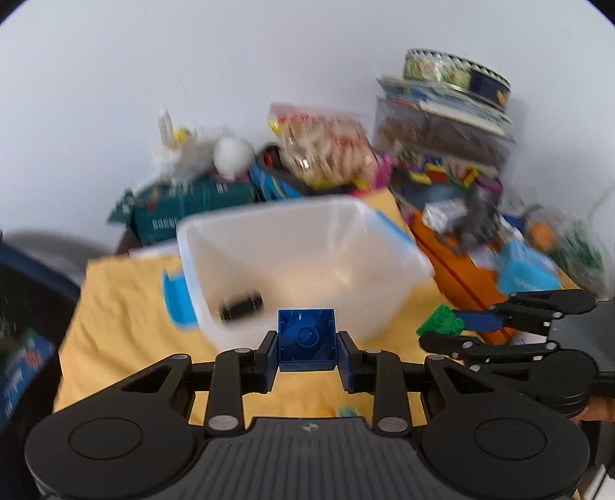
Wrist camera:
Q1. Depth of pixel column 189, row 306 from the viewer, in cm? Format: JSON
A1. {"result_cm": 27.5}

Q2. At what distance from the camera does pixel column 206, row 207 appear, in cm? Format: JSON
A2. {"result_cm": 54.6}

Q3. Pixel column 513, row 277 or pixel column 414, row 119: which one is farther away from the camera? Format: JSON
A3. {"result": "pixel column 414, row 119"}

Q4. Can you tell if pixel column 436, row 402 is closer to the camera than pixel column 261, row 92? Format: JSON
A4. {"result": true}

